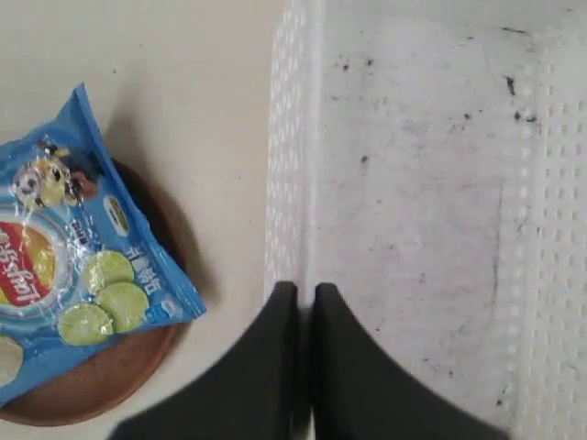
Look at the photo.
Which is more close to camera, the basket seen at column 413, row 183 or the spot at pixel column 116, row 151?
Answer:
basket seen at column 413, row 183
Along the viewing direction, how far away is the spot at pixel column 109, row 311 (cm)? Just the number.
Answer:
22.7
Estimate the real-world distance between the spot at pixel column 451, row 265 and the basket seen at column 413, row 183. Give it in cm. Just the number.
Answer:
4.8
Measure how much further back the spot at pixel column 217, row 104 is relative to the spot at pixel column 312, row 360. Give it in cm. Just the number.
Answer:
16.9
